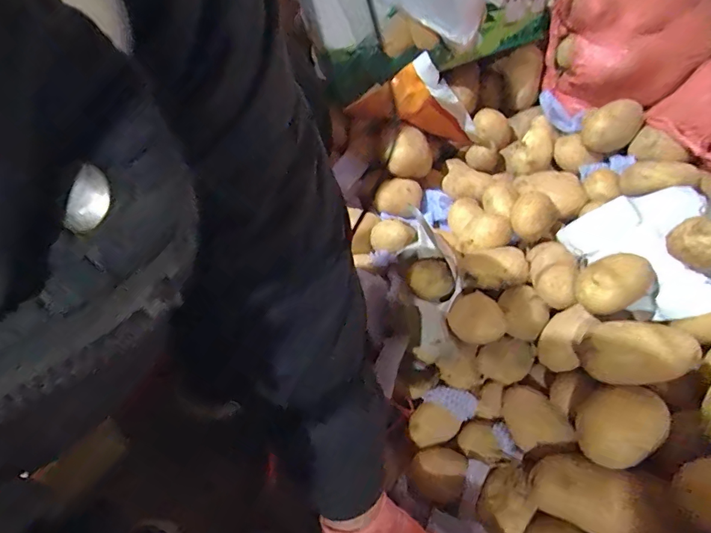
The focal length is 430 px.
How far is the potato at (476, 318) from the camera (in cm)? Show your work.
Edges: (446, 319), (505, 319)
True size ≈ 7.8 cm
Size in pixels = 505 - 446 = 59 px
Distance = focal length × true size / size in pixels = 430 × 7.8 / 59 = 56.8 cm
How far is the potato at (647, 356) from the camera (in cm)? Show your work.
Edges: (578, 351), (702, 356)
True size ≈ 13.4 cm
Size in pixels = √((702 - 578)² + (356 - 351)²) = 124 px
Distance = focal length × true size / size in pixels = 430 × 13.4 / 124 = 46.5 cm
